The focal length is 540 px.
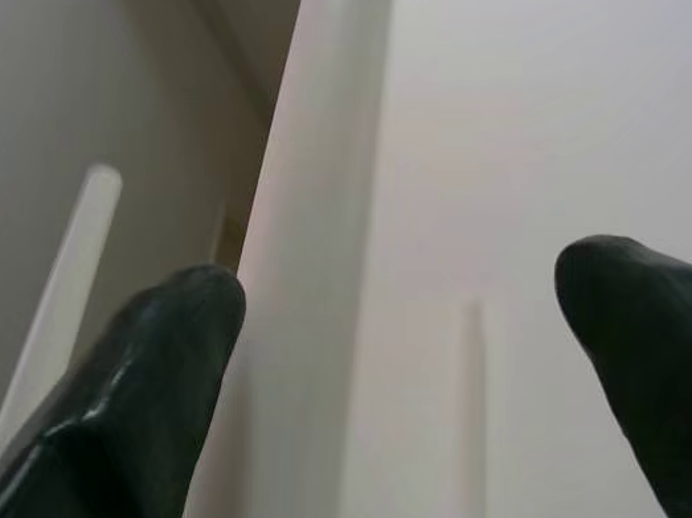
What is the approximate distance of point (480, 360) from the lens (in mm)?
144

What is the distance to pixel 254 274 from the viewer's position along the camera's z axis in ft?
0.345

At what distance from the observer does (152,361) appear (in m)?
0.068

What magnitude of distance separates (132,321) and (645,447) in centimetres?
7.6

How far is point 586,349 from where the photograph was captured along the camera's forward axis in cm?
8.9

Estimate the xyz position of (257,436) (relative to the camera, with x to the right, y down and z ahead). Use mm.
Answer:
(-16, 31, 95)

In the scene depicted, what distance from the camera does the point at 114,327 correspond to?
0.221ft

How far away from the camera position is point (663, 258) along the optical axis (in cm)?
7.2

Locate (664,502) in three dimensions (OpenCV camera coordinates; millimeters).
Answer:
(45, 34, 76)

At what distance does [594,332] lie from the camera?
82mm

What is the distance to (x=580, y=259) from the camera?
8.2cm

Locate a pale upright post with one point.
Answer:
(328, 185)
